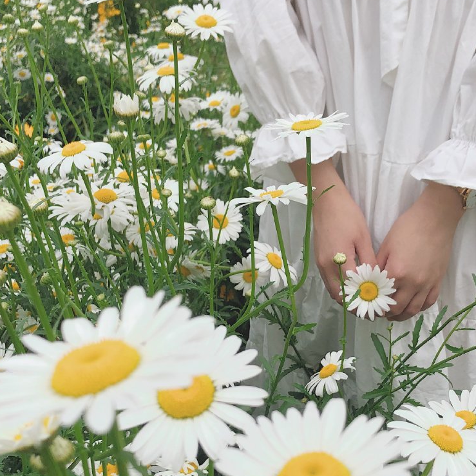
Q1. So how far away from us is the yellow daisy center at (94, 368) in this picture?
A: 50.2 centimetres
B: 28.6 centimetres
C: 155.5 centimetres
D: 88.4 centimetres
A1. B

Q2. From end to end, how long is the yellow daisy center at (94, 368)?
A: 1.7 centimetres
B: 1.1 centimetres
C: 0.7 centimetres
D: 2.7 centimetres
A2. D

